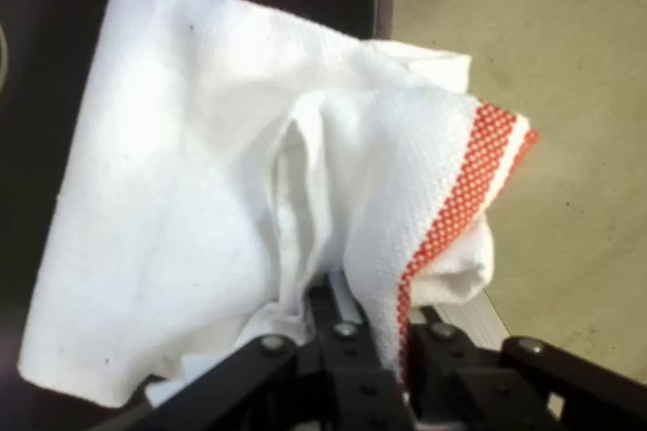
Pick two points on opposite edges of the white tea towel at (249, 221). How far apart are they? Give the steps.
Actual size ≈ 12.7 cm
Edges: (66, 176), (487, 281)
Size in pixels = √((487 − 66)² + (281 − 176)²) = 434 px
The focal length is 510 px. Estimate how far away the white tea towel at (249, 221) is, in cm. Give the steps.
Depth = focal length × actual size ÷ size in pixels = 510 × 12.7 ÷ 434 = 14.9 cm
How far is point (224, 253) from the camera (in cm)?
15.3
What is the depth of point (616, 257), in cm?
169.8
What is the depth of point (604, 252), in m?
1.68
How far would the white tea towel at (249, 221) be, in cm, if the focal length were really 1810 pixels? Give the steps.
Depth = focal length × actual size ÷ size in pixels = 1810 × 12.7 ÷ 434 = 53.0 cm
